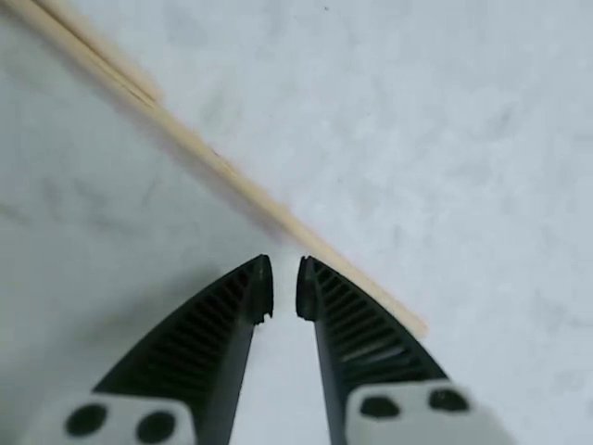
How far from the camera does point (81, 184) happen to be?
0.142 metres

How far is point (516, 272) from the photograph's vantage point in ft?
0.666

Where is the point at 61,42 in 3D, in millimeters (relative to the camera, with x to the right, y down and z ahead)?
(-81, -60, 138)

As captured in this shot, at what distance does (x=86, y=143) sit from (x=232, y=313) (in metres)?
0.082

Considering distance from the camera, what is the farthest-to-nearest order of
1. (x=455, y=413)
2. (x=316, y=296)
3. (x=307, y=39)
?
(x=307, y=39)
(x=316, y=296)
(x=455, y=413)

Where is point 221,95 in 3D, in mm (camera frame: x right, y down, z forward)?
(-31, -48, 156)

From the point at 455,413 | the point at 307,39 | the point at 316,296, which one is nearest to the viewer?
the point at 455,413

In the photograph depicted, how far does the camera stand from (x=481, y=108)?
7.47 inches

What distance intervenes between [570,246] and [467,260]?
61 mm

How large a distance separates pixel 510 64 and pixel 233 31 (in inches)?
5.01

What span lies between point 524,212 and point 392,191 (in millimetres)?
71

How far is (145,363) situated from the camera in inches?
3.53

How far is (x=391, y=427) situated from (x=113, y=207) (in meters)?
0.116

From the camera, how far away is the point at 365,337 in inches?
3.89

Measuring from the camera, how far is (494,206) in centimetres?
19.6

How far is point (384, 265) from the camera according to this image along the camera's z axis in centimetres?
17.9

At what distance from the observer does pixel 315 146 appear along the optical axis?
167 mm

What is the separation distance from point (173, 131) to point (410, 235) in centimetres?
10.6

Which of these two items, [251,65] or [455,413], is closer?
[455,413]

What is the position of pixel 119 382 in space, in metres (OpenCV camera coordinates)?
(-0.038, 0.032, 0.085)

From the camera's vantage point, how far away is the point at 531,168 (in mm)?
201

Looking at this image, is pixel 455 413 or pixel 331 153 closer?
pixel 455 413
